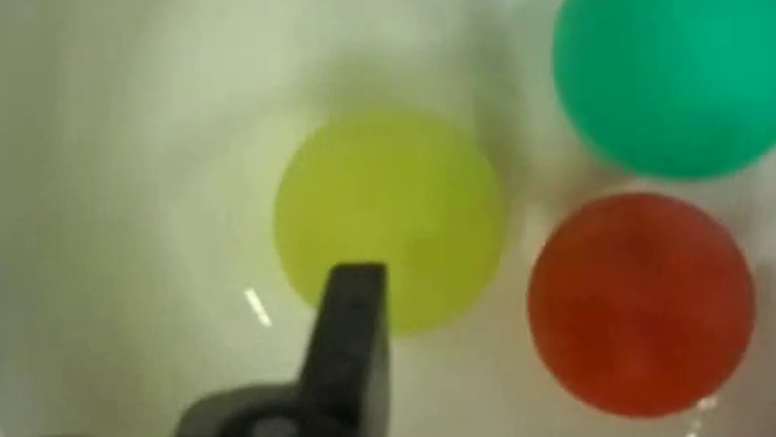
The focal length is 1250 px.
> Is the red ball at column 640, row 308 too broad to fit between fingers with a 16mm opening?
A. No
B. Yes
B. Yes
> To get to the yellow ball at column 391, row 200, does the red ball at column 640, row 308 need to travel up or down in the frame?
A. down
B. up
B. up
> Should the green ball at column 686, row 52 be moved right or left so that it lands in the horizontal middle of the photo?
A. left
B. right
A. left
> From the camera's view, to reach the red ball at column 640, row 308, which way must the yellow ball at column 391, row 200 travel horizontally?
A. left
B. right
B. right
> In the image, does the green ball at column 686, row 52 appear up or down from the yellow ball at column 391, row 200?
A. up
B. down
A. up
